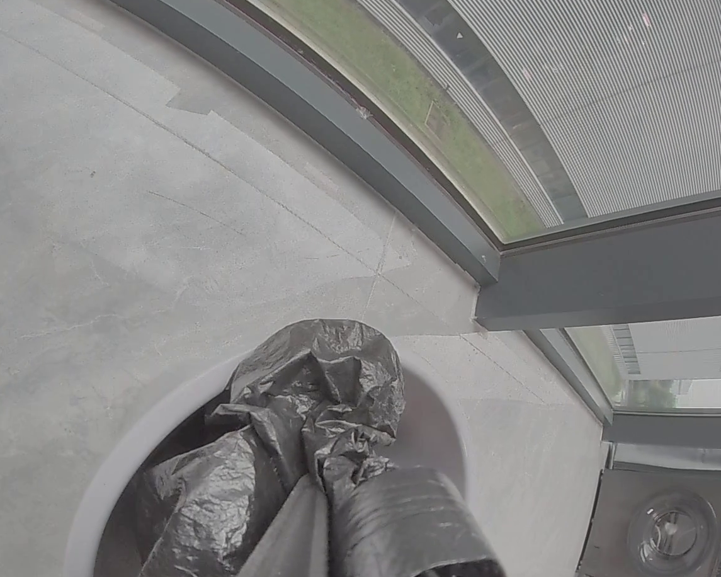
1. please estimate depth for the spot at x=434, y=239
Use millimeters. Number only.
570
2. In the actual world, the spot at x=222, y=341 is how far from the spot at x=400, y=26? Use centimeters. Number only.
43
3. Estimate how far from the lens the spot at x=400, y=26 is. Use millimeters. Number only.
350
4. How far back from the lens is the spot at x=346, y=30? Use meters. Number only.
0.37
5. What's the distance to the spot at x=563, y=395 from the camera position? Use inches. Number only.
38
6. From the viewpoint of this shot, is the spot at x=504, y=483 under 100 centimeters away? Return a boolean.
true
